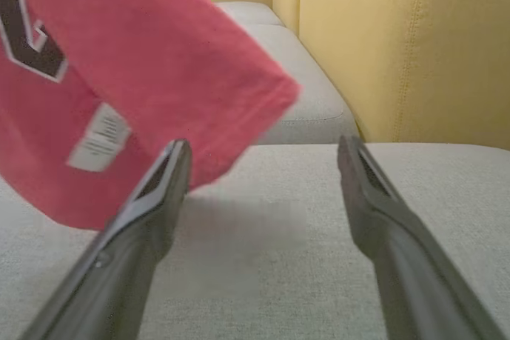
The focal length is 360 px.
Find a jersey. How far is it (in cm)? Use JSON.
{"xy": [112, 67], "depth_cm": 21.4}
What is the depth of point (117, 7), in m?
0.20
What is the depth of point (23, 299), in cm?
24.1
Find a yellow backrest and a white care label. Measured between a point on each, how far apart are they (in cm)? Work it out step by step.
Yellow backrest: at (440, 7), depth ~ 54.7 cm
White care label: at (101, 143), depth ~ 25.0 cm
Difference in the image plane ~ 42.5 cm
Depth difference = 54.7 - 25.0 = 29.7 cm
Distance = sqrt(difference in the image plane**2 + depth difference**2) = sqrt(42.5**2 + 29.7**2) = 51.8 cm
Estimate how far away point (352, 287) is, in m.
0.25
